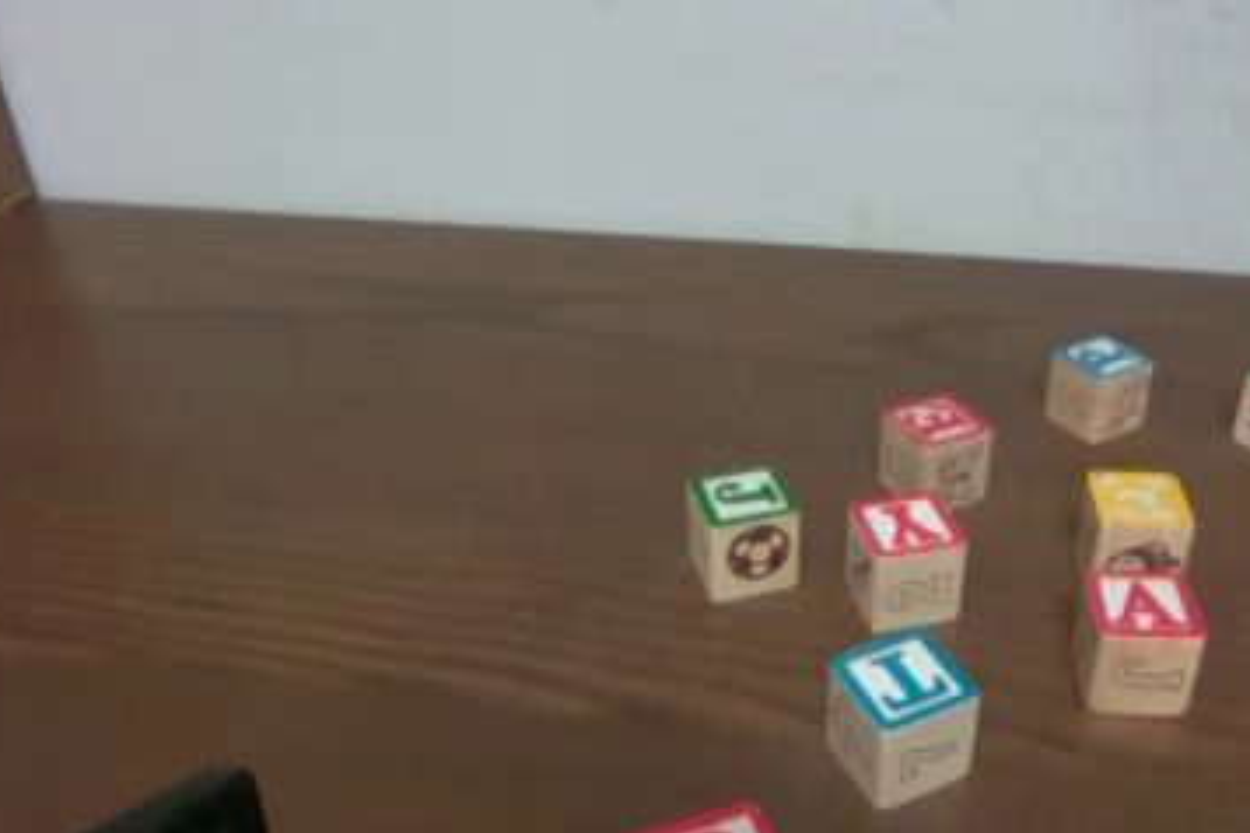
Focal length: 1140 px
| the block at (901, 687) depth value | 30 cm |
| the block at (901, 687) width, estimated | 4 cm |
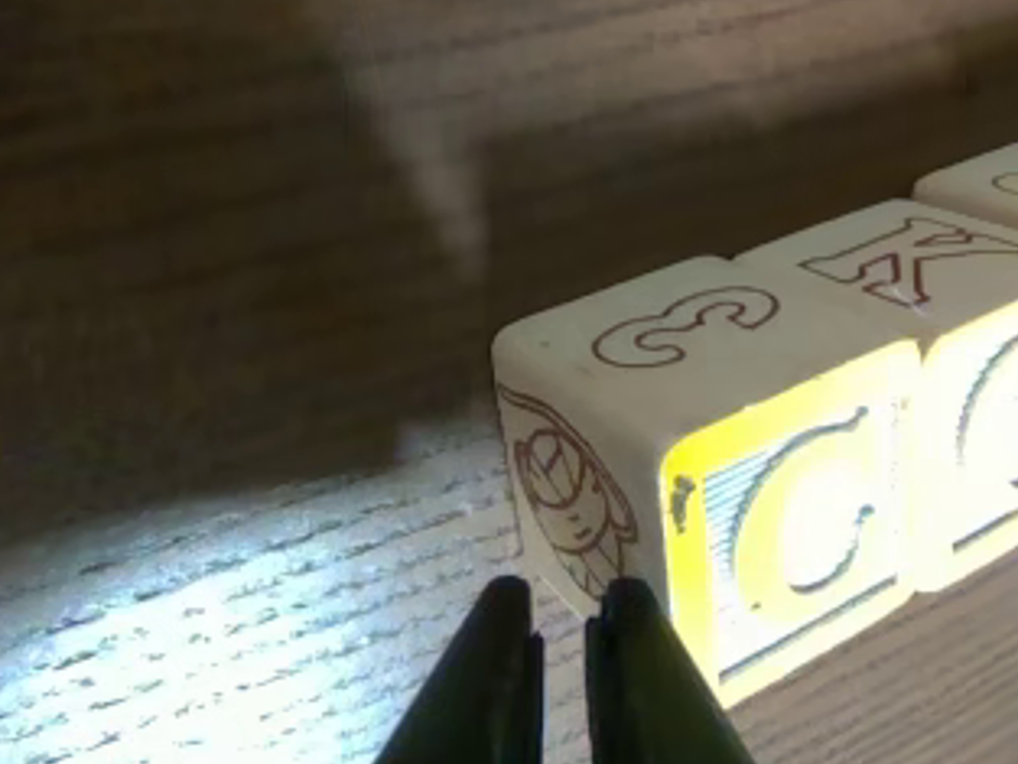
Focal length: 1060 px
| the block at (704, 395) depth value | 9 cm |
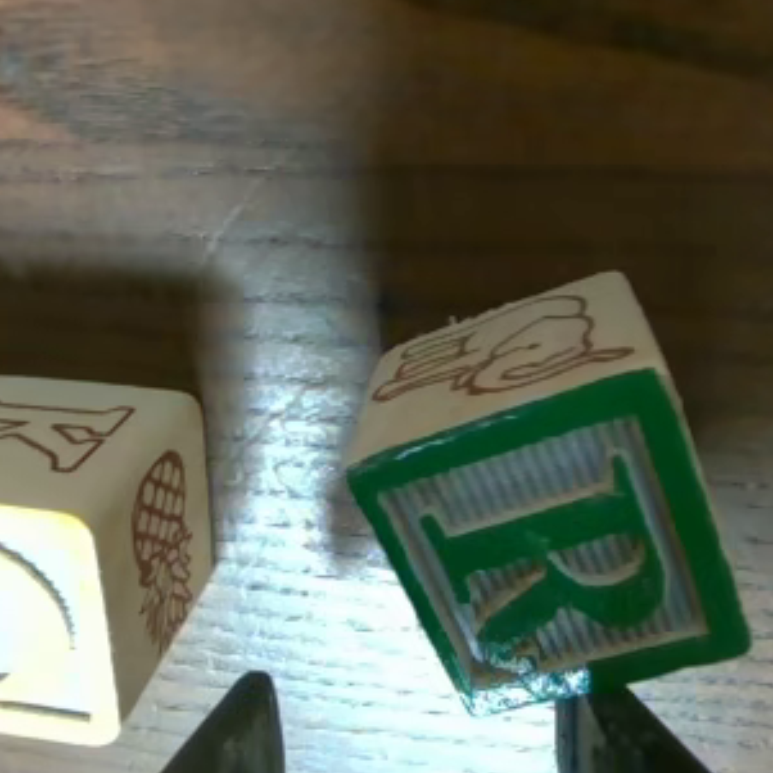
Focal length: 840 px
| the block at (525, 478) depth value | 7 cm |
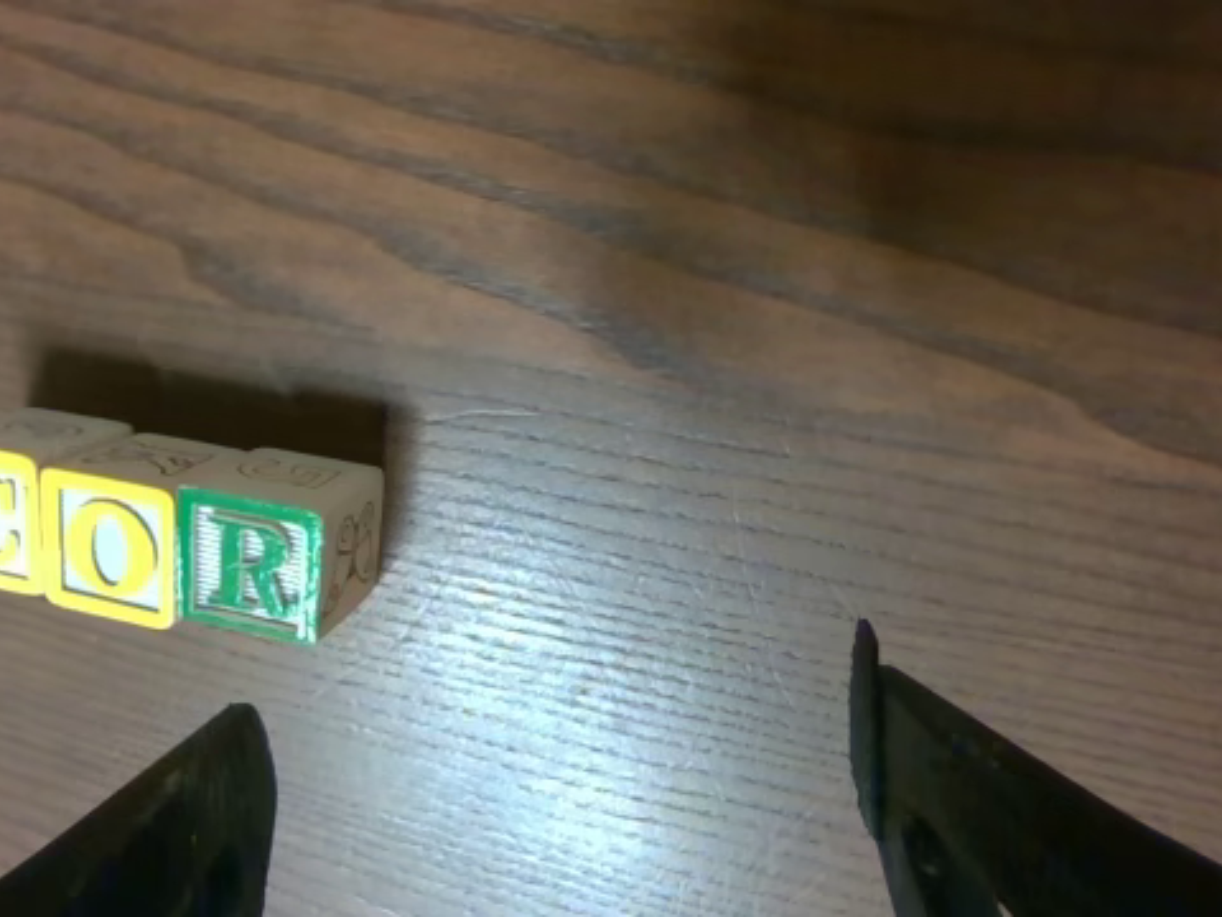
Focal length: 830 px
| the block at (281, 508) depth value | 15 cm |
